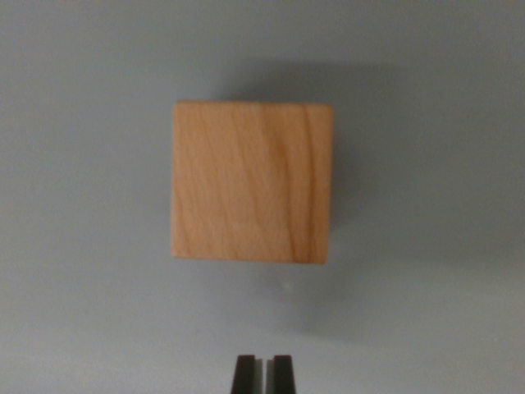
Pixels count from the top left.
What's the minimum gripper opening that fits around the light wooden cube at (253, 180)?
[A] 4.4 cm [B] 6.2 cm [C] 12.3 cm [D] 8.7 cm
[A] 4.4 cm
Nearer to camera: the light wooden cube at (253, 180), or the plain pale grey-blue tabletop at (82, 312)?
[A] the light wooden cube [B] the plain pale grey-blue tabletop
[A] the light wooden cube
Could you tell me how far apart the light wooden cube at (253, 180) and the plain pale grey-blue tabletop at (82, 312) really are?
[A] 9.1 cm [B] 4.8 cm [C] 17.4 cm [D] 2.5 cm
[A] 9.1 cm
